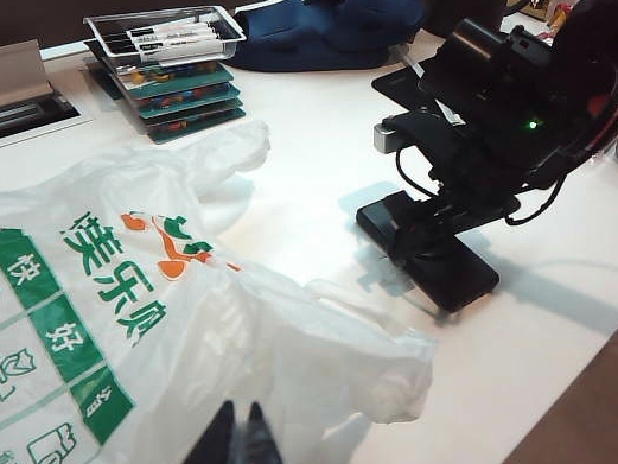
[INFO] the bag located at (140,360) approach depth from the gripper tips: 5.1in.
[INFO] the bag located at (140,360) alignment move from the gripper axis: 2.6in left, 4.5in down.
